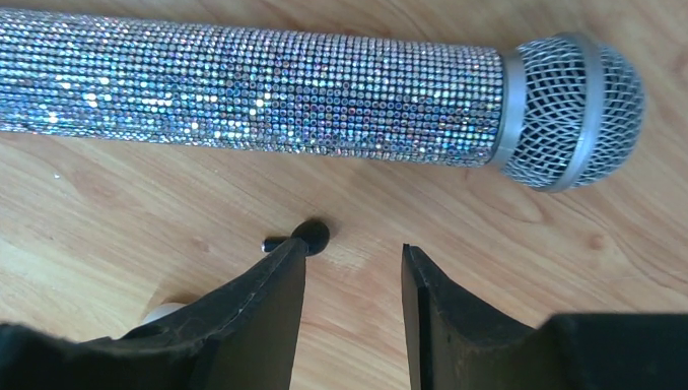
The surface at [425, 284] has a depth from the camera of 98 millimeters.
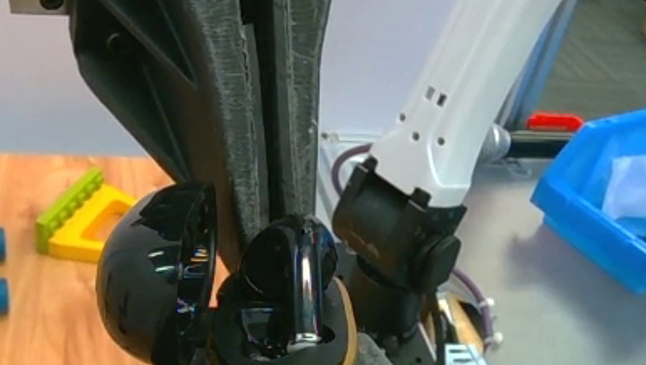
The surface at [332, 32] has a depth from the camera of 797 millimeters.
